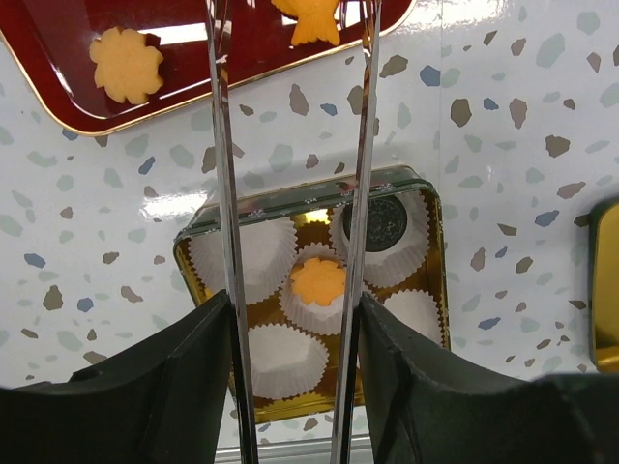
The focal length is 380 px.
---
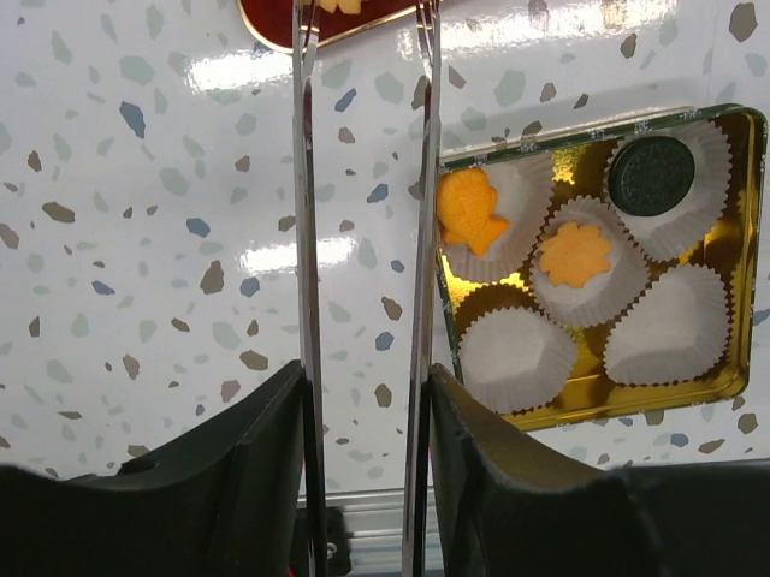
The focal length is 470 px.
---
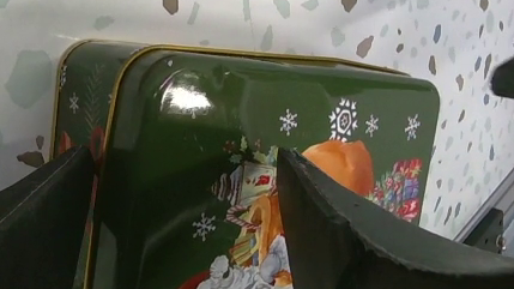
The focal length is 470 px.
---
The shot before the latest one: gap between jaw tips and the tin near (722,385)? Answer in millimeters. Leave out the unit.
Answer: 252
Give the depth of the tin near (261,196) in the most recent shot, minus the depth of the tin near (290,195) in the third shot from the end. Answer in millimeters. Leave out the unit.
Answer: -95
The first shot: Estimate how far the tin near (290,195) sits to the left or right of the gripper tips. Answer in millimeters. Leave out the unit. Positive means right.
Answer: -8
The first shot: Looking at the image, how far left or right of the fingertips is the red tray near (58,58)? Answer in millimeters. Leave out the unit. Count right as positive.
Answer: -153
